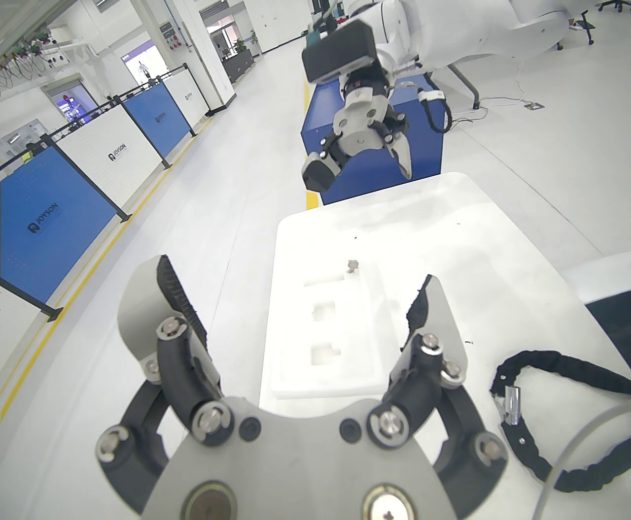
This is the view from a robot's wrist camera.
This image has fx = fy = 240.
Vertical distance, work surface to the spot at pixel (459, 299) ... 0.0 inches
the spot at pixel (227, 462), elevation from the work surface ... 15.2 inches
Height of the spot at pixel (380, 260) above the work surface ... 0.0 inches
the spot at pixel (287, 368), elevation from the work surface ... 1.2 inches
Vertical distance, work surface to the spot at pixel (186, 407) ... 15.2 inches
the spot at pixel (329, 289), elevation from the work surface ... 1.1 inches
